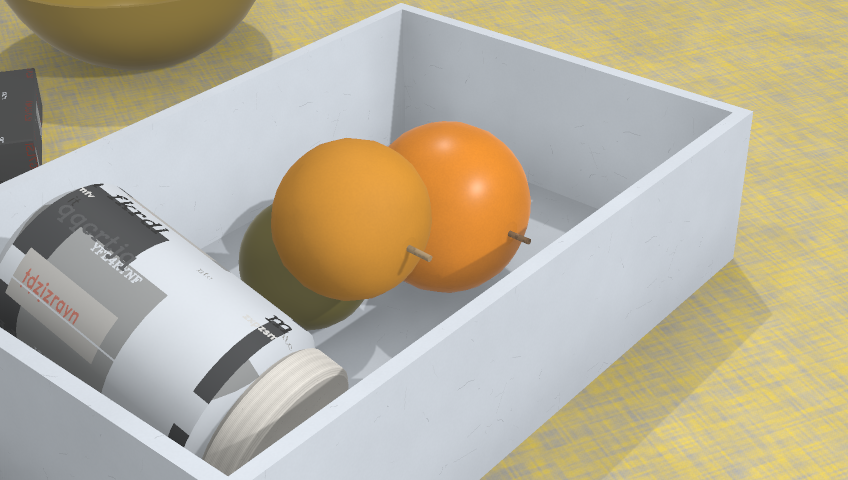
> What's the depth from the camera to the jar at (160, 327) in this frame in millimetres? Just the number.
409
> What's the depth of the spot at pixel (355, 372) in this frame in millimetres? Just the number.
503
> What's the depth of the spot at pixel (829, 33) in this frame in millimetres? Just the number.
787
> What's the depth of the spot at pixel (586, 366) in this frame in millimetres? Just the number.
492
